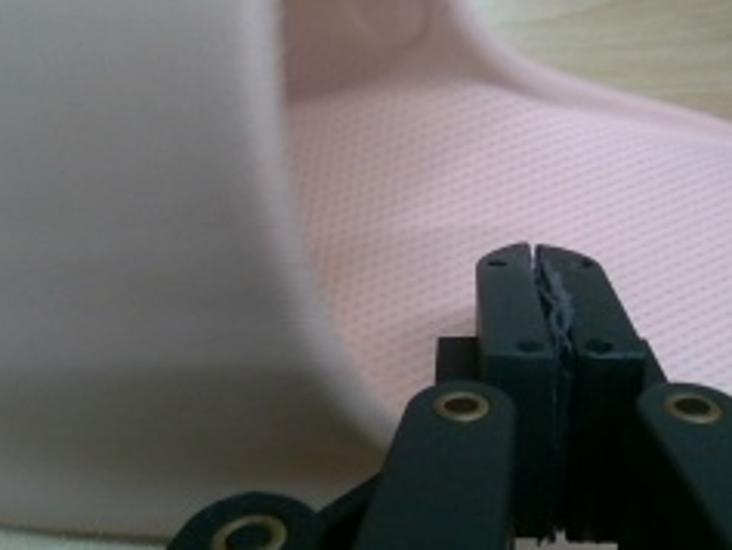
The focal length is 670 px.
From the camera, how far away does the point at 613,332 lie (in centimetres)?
8.2

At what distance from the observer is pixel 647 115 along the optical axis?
6.25 inches

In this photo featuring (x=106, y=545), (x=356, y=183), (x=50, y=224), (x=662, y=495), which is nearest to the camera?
(x=662, y=495)

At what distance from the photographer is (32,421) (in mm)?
102

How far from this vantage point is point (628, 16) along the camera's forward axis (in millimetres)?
180

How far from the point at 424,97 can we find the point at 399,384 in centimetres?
6.8

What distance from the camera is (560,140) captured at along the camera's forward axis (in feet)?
0.50

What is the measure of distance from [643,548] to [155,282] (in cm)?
6.7

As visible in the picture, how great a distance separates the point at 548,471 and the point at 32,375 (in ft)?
0.23

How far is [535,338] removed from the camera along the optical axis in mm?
83

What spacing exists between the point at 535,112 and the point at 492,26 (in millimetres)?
32

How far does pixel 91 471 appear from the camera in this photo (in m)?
0.10

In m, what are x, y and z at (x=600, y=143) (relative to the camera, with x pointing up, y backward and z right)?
(0.031, -0.154, 0.056)

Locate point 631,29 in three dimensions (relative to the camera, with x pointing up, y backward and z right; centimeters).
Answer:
(6.8, -17.8, 7.3)

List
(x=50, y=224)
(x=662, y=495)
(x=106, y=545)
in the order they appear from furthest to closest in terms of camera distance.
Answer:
(x=106, y=545), (x=50, y=224), (x=662, y=495)

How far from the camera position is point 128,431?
10.3cm

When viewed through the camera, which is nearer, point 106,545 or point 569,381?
point 569,381

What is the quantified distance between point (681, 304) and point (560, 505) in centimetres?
7.2

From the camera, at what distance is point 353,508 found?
65mm

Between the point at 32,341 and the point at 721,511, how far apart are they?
0.08m

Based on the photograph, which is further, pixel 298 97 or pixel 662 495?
pixel 298 97

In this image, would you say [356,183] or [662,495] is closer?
[662,495]

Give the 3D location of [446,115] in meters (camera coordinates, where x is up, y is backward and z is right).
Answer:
(0.036, -0.150, 0.018)
